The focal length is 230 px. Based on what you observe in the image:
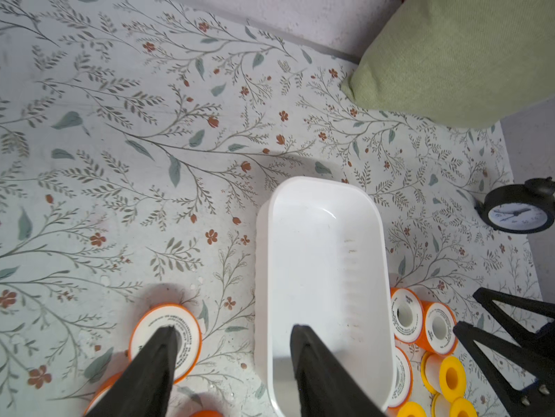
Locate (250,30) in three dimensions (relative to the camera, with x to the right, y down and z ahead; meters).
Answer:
(-0.045, -0.265, 0.367)

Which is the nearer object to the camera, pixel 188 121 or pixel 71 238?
pixel 71 238

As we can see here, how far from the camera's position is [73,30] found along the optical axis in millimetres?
246

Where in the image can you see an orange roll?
[153, 324]

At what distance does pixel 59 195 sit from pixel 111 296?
0.12m

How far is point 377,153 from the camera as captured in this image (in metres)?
0.44

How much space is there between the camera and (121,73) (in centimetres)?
26.4

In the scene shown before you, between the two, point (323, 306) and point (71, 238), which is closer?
point (71, 238)

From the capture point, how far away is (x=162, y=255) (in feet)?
0.82

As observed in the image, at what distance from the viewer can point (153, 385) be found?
2.59 inches

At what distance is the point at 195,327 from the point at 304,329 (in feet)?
0.63

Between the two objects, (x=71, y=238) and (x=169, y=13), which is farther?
(x=169, y=13)

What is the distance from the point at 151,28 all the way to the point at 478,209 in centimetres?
65.7

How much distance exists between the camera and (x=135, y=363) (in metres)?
0.07

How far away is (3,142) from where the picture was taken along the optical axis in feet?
0.65

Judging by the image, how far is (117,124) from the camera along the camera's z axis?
9.90 inches

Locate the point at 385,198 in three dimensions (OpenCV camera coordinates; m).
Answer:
(0.177, -0.015, 0.427)

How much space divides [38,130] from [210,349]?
11.67 inches
